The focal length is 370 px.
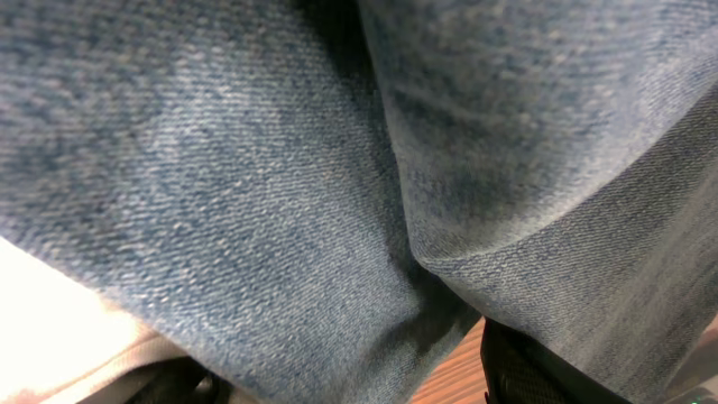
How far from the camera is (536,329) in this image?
0.082m

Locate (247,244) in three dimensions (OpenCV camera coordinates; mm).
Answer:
(-19, 7, 62)

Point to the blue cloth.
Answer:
(282, 181)

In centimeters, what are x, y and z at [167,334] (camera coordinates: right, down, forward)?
(-3.1, 2.1, 5.9)

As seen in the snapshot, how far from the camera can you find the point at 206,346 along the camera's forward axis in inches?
2.45

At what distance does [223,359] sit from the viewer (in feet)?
0.212

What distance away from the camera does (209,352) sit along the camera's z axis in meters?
0.063

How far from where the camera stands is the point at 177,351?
0.223 ft

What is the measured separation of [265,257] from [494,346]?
2.33 inches

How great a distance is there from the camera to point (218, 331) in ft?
0.205

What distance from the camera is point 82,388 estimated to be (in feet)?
0.224

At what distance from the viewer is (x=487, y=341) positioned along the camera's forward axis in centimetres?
9.2
